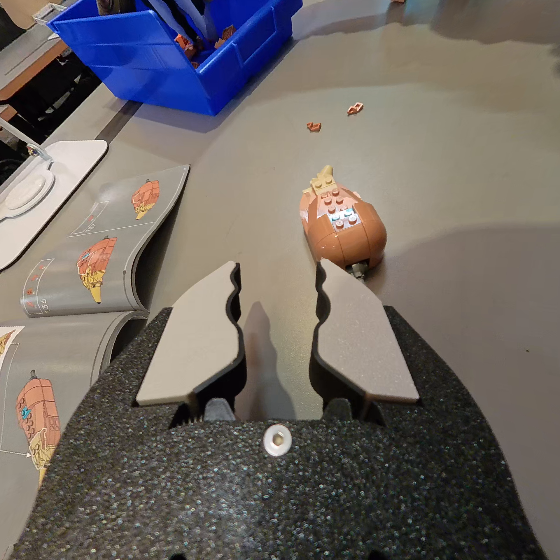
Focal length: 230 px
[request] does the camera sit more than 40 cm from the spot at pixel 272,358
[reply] No.
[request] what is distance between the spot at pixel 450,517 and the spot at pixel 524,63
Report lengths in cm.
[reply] 34 cm.
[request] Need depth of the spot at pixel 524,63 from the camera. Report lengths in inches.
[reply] 8 in.
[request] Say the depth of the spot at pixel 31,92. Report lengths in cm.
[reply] 122 cm.
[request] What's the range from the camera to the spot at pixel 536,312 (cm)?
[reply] 13 cm.
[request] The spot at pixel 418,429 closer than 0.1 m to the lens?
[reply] Yes.
